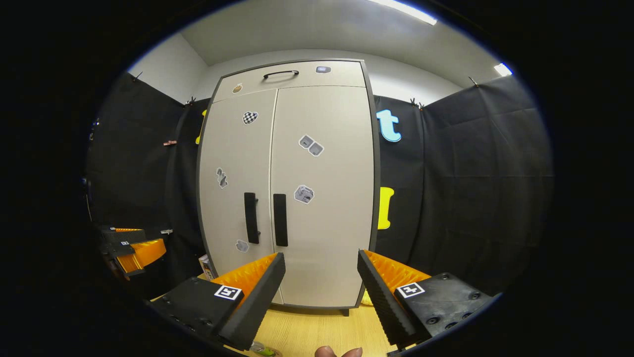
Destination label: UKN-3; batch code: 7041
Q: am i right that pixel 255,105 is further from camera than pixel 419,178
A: no
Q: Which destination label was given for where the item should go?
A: The destination label is UKN-3.
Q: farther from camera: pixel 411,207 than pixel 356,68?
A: yes
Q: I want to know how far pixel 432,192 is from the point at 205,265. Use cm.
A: 140
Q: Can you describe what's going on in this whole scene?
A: A fisheye view shows a tall, pale cabinet with a few stickers on it, standing on a light wood-look floor with black curtains around it. Gripper jaws with black and orange parts reach in from the bottom of the view, and lights shine from the ceiling.
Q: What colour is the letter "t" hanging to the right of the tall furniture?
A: The letter "t" is light blue.
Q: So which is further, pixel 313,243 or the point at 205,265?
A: point at 205,265
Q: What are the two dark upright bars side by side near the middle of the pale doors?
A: They are the door handles of the cabinet.
